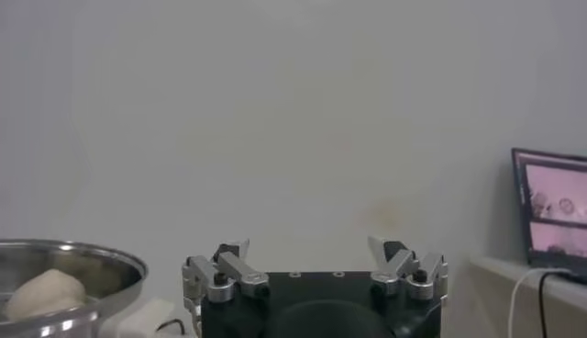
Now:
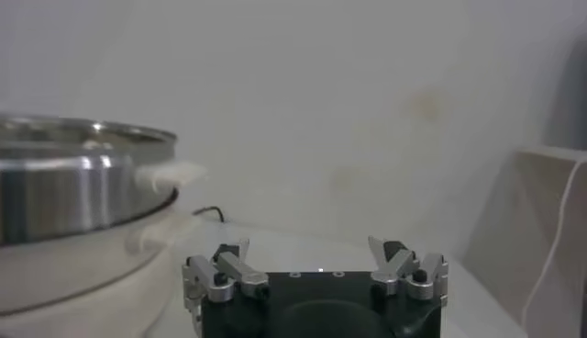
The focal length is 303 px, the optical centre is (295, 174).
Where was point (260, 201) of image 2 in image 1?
hidden
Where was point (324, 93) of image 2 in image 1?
[292, 205]
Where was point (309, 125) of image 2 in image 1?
[278, 235]
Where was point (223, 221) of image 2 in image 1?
[185, 333]
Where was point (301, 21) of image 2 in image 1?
[273, 141]
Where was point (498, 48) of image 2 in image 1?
[442, 171]
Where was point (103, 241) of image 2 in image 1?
out of view
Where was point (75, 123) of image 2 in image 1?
[41, 245]
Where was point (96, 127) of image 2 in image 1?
[63, 248]
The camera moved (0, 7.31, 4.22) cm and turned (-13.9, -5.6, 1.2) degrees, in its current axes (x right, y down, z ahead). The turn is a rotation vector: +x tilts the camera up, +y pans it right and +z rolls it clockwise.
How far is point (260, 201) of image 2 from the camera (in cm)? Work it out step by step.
Same point in image 1: hidden, so can't triangulate
Depth ~ 69.1 cm
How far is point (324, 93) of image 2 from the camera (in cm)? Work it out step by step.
Same point in image 1: (292, 205)
Lens distortion: small
Without the rotation = (292, 205) rotated by (13.9, 5.6, -1.2) degrees = (322, 131)
Shift in y = 131 - 93 = 38 px
Pixels from centre = 131 - 174 = -43 px
Depth = (focal length * move down - pixels from centre * move ahead) / shift = (303 * 7.31 - (-43) * 4.22) / 38 = (2214.93 - (-181.46)) / 38 = 2396.39 / 38 = 63.1 cm
